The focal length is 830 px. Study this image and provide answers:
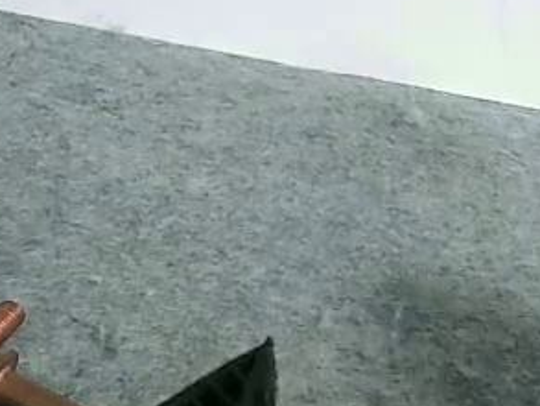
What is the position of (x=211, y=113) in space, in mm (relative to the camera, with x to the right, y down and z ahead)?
(-28, -43, 406)

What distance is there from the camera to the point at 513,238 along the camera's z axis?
0.390 m

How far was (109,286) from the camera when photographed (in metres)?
0.304

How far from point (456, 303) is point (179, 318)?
11.9 cm

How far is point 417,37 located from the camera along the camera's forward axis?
0.461m

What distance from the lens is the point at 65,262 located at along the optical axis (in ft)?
1.013

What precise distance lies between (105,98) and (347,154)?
117 millimetres

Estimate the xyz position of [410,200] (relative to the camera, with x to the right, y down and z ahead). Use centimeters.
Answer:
(6.7, -0.1, 39.2)

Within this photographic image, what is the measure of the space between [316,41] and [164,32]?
0.081 metres

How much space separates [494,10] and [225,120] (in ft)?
0.549

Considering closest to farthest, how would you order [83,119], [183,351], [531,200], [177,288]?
[183,351] < [177,288] < [83,119] < [531,200]

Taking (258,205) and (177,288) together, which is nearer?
(177,288)

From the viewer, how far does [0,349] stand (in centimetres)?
27.2

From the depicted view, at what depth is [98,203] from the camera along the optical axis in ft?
1.108

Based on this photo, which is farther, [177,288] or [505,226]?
[505,226]

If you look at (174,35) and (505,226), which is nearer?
(505,226)

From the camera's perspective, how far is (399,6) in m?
0.448

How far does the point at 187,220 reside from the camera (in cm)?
34.3

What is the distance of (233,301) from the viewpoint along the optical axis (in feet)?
1.029

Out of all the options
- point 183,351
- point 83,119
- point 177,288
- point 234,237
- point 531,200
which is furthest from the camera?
point 531,200

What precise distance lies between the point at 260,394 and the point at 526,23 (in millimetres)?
395

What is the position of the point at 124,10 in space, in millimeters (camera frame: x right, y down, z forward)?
(-74, -98, 435)
